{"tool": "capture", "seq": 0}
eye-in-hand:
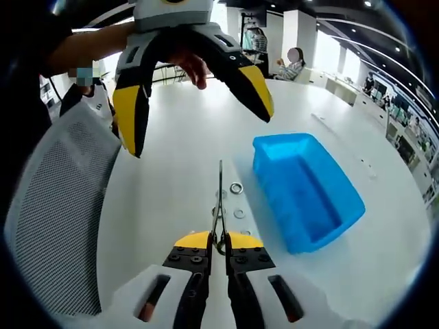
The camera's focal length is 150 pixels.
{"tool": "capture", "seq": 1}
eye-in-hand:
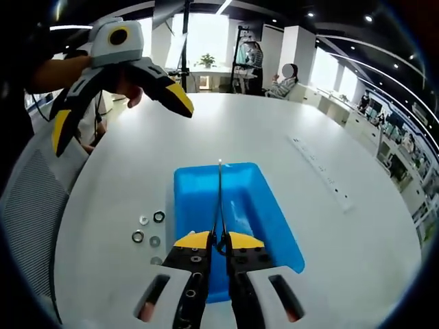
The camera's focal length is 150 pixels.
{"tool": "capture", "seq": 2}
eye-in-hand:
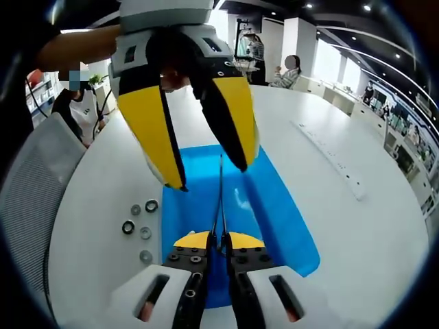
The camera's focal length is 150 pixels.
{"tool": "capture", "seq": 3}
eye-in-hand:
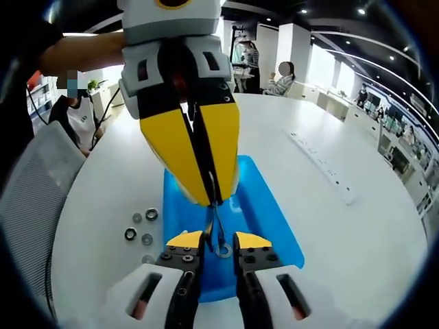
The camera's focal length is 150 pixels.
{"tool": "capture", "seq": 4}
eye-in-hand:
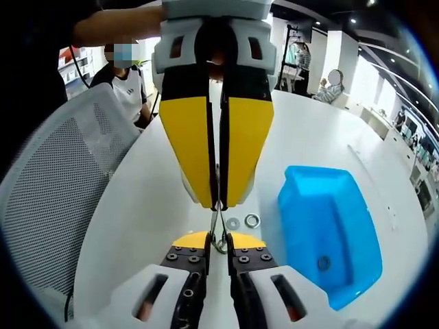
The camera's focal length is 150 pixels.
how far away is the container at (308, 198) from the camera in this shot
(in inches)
The container at (308, 198) is at a depth of 7.1 inches.

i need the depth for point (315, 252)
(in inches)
The camera is separated from point (315, 252) by 4.9 inches.

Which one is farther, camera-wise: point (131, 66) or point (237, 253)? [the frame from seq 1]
Comparing how far point (131, 66) and point (237, 253) are from the camera, the farther is point (131, 66).

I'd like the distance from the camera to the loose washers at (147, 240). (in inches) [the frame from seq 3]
Along the camera's viewing axis, the loose washers at (147, 240) are 6.1 inches out.

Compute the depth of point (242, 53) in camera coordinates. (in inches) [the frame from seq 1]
The distance between the lens and point (242, 53) is 54.6 inches.

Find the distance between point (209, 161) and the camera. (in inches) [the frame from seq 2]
Point (209, 161) appears at a camera distance of 7.5 inches.

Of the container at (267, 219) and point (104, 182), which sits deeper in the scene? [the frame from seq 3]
Seen from the camera, of the container at (267, 219) and point (104, 182) the further one is point (104, 182).

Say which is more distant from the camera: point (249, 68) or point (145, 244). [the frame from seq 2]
Of point (249, 68) and point (145, 244), the one sitting further away is point (249, 68).

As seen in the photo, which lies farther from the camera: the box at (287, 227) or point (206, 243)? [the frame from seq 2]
Ranking the box at (287, 227) and point (206, 243) by depth, the farther comes out as the box at (287, 227).

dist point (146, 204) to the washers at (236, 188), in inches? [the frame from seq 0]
The Euclidean distance from point (146, 204) to the washers at (236, 188) measures 5.3 inches.

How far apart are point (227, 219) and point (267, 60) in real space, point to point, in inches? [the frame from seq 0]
The estimated distance from point (267, 60) to point (227, 219) is 103.2 inches.

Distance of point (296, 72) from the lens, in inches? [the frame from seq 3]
The distance from the camera to point (296, 72) comes out to 116.7 inches.

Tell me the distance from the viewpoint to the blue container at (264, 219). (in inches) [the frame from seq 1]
The distance between the lens and the blue container at (264, 219) is 7.3 inches.

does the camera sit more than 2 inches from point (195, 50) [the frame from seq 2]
Yes

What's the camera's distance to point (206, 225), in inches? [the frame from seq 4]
Relative to the camera, point (206, 225) sits at a depth of 6.2 inches.

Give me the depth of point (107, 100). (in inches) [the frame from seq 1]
The depth of point (107, 100) is 88.6 inches.

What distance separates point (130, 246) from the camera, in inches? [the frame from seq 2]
From where the picture was taken, point (130, 246) is about 5.0 inches away.

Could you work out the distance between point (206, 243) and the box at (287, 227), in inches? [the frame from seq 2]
The Euclidean distance from point (206, 243) to the box at (287, 227) measures 3.4 inches.

